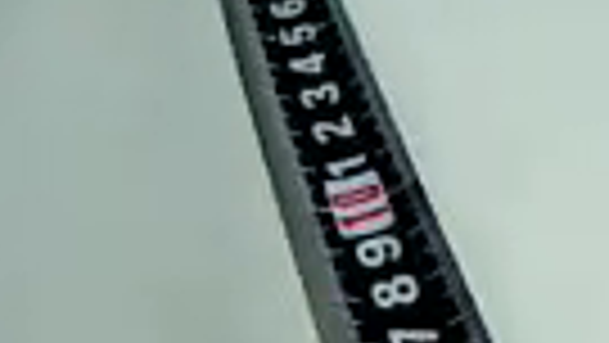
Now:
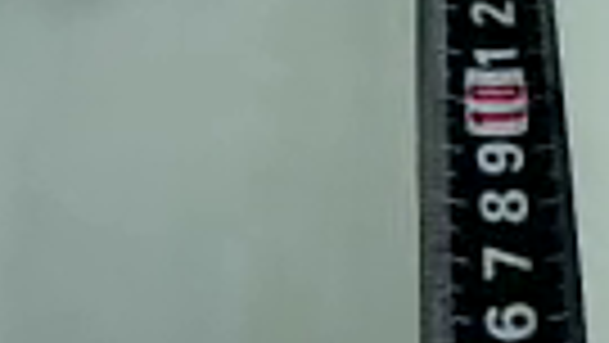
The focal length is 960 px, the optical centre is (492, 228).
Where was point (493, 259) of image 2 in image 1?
[401, 339]
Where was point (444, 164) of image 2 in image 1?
[329, 268]
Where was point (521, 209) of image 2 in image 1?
[411, 290]
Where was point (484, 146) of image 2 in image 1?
[361, 244]
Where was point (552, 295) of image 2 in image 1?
out of view
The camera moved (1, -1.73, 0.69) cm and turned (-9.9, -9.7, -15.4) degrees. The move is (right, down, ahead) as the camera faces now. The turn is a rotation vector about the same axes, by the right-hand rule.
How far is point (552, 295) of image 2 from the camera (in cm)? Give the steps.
Match in image 1: out of view, so can't triangulate
Estimated depth ≈ 14.6 cm
